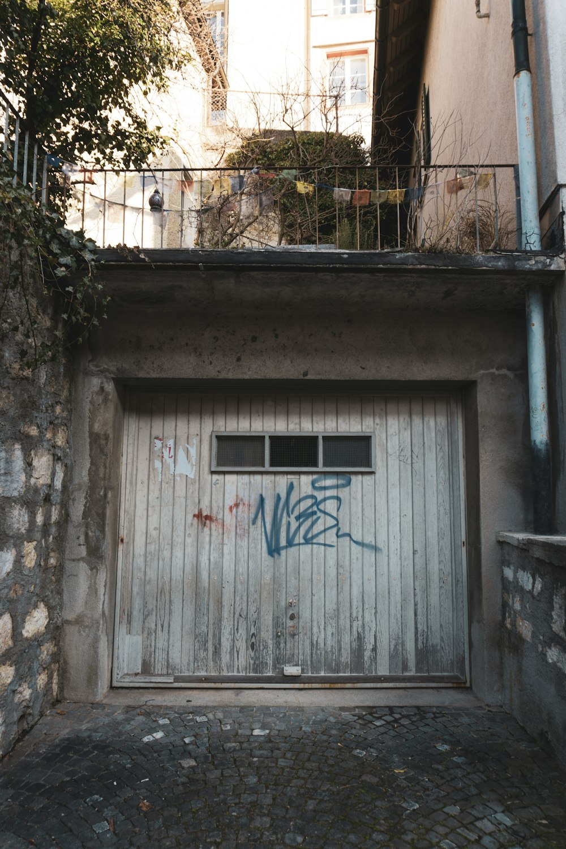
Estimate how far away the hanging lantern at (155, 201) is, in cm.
475.8
